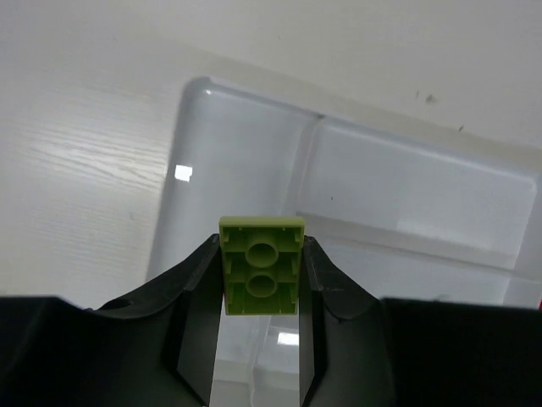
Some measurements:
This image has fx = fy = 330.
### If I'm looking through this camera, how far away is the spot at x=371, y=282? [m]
I'd say 0.325 metres.

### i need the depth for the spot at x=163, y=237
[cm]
About 28.9 centimetres from the camera.

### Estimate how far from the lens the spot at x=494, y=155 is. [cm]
32.3 centimetres.

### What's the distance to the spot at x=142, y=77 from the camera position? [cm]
Estimated at 26.8 centimetres.

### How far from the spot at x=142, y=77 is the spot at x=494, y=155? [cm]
I'd say 33.2 centimetres.

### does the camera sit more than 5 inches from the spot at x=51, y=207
Yep

